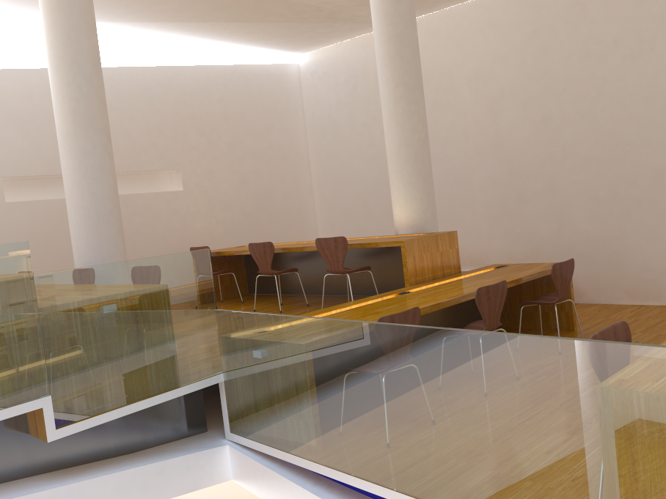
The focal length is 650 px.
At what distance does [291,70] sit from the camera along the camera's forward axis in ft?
31.0

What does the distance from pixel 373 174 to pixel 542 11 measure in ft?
9.67

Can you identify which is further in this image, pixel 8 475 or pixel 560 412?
pixel 8 475

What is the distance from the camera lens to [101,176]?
535cm

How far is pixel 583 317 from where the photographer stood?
6.25 m

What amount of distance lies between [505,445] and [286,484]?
1504 mm

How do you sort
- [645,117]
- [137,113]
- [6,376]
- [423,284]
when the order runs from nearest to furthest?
[6,376]
[423,284]
[645,117]
[137,113]

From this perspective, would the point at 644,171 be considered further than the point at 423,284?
Yes

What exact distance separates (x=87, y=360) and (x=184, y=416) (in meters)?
0.93

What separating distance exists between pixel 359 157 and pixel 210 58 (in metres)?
2.39

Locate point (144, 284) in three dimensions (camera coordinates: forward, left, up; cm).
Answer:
(362, 105, -20)

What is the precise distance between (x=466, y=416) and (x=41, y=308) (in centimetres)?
208

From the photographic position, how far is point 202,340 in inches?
154

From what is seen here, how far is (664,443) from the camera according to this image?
6.58 feet

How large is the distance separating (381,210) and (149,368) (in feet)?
18.3

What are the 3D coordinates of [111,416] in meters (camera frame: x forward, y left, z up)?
(3.42, 1.17, -0.88)

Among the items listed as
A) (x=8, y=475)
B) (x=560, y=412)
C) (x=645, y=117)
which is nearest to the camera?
(x=560, y=412)

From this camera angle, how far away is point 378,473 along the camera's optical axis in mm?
3018

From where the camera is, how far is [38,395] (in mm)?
3141

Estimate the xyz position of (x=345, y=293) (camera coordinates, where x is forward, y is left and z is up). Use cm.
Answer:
(692, -13, -47)

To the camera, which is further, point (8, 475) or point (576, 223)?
point (576, 223)

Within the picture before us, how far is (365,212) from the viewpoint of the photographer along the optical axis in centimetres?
900

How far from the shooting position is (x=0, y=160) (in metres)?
6.58
